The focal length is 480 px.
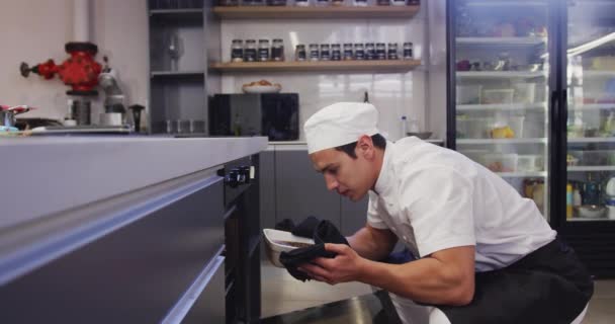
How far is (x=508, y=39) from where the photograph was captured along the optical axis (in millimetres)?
3434

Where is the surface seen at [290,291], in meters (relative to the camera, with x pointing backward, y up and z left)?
(-2.94, -0.79, 0.10)

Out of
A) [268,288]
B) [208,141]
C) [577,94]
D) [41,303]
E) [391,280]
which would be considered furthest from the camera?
[577,94]

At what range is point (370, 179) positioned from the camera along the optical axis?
1511 mm

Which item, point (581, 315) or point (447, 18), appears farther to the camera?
point (447, 18)

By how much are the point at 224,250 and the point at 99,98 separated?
3359mm

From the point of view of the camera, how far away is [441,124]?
3.62m

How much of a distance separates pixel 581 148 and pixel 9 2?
15.5 ft

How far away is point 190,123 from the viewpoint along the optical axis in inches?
147

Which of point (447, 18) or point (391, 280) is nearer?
point (391, 280)

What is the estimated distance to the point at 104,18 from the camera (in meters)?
4.03

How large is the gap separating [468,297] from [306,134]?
2.20 ft

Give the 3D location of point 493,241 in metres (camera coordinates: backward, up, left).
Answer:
(-1.44, -0.24, -0.56)

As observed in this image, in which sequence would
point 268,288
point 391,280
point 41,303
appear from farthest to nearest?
point 268,288
point 391,280
point 41,303

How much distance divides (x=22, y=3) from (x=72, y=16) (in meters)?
0.43

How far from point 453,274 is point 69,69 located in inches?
139

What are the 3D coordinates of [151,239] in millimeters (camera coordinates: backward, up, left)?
(-557, -90, 181)

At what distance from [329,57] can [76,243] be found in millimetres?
3601

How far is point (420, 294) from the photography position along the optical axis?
4.18 feet

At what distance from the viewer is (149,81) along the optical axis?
3.58 m

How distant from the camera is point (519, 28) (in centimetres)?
361

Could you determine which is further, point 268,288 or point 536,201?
point 536,201

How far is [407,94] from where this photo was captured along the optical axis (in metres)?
4.12
